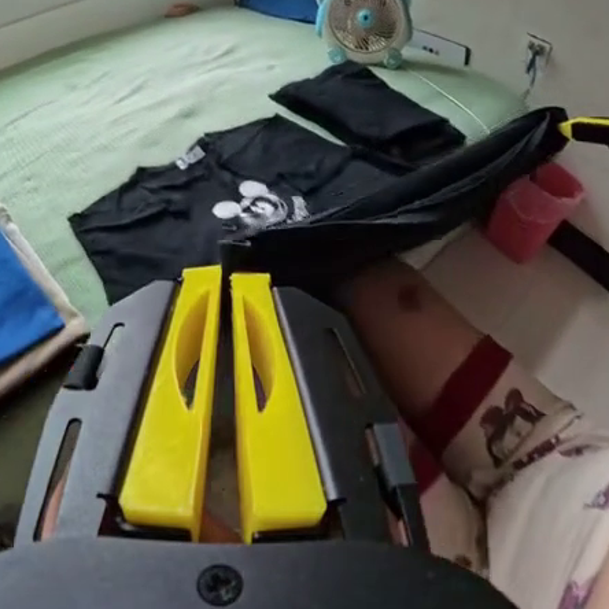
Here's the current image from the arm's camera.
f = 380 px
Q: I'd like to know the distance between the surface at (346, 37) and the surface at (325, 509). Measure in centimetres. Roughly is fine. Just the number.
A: 123
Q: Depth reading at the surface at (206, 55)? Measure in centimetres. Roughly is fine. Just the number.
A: 105
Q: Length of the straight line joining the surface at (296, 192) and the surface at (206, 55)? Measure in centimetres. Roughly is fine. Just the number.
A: 79
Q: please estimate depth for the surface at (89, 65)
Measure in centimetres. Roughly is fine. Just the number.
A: 105
